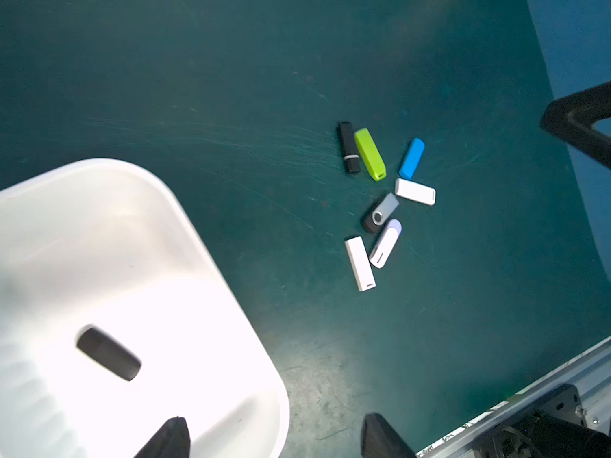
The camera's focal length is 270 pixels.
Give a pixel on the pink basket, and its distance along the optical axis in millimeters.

This photo doesn't show any pink basket.

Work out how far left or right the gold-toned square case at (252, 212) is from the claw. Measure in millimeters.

No gold-toned square case in view, so I can't say.

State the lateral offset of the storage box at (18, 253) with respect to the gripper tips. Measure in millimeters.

Left: 201mm

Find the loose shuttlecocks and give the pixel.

I can't see the loose shuttlecocks here.

